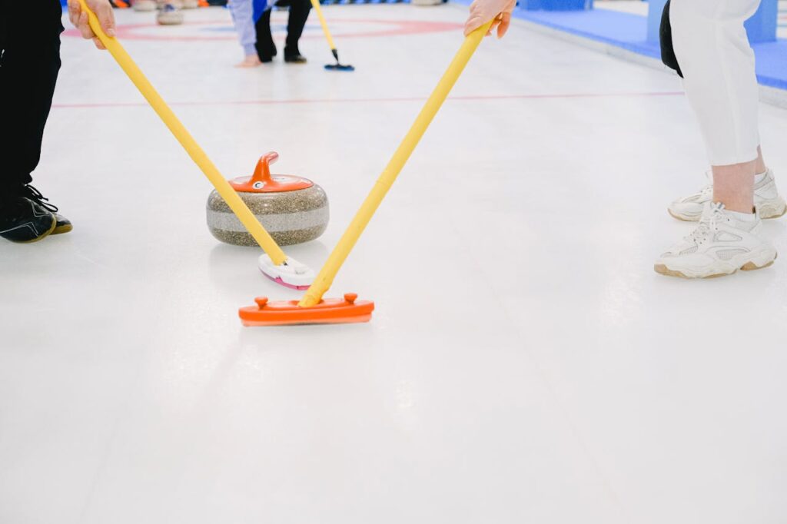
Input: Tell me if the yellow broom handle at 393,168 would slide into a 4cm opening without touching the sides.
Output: Yes.
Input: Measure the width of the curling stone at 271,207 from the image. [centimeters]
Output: 28cm.
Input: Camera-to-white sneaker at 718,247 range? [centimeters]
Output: 321cm.
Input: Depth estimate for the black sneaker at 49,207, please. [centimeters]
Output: 361cm.
